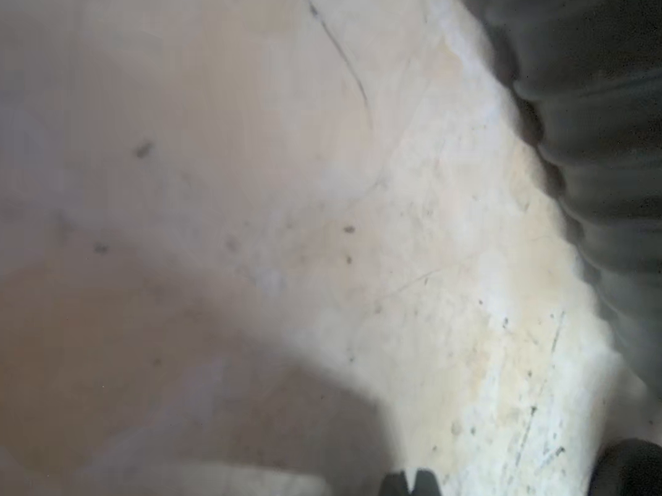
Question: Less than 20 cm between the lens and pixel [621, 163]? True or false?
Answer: True

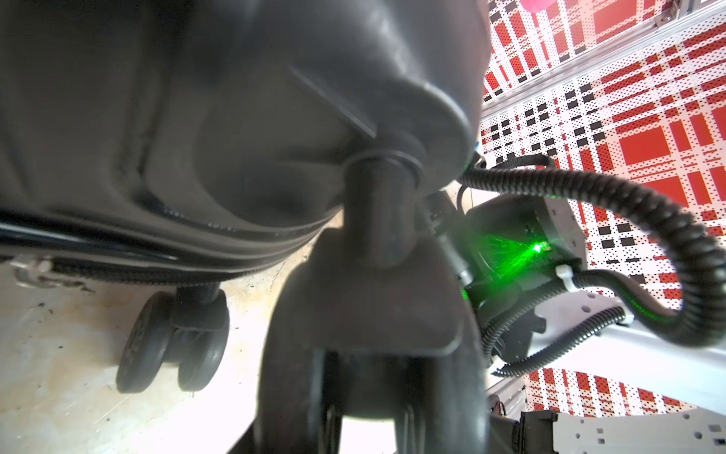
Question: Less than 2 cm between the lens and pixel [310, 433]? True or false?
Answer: False

